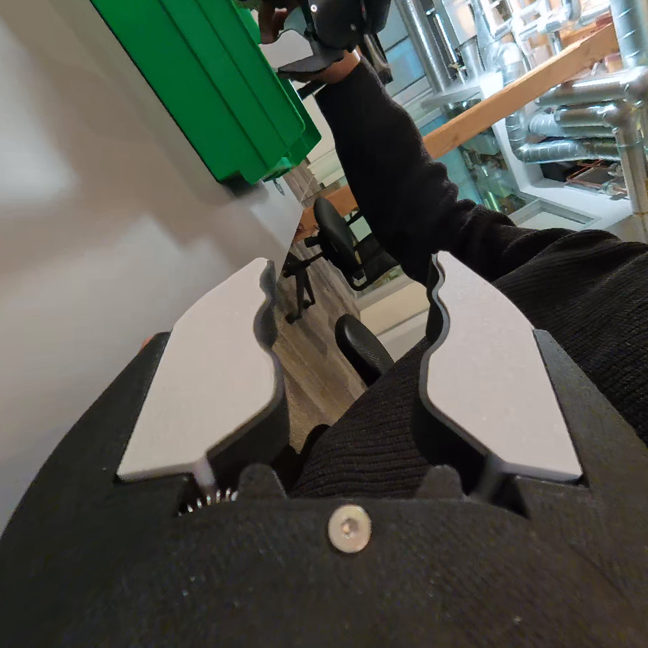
The surface at (614,12) has a depth from the camera of 181.9 centimeters.
The surface at (630,463) has a depth from the camera of 5.9 centimeters.
The surface at (176,36) has a depth from the camera of 28.5 centimeters.
The surface at (504,221) has a depth from the camera of 43.6 centimeters.
The surface at (178,324) has a depth from the camera of 9.8 centimeters.
